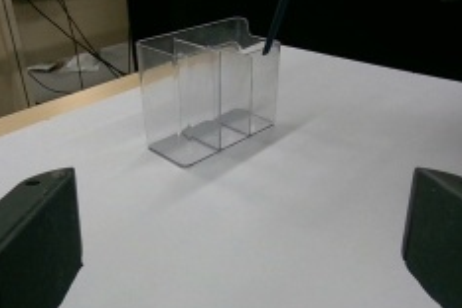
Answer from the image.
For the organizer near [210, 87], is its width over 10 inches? no
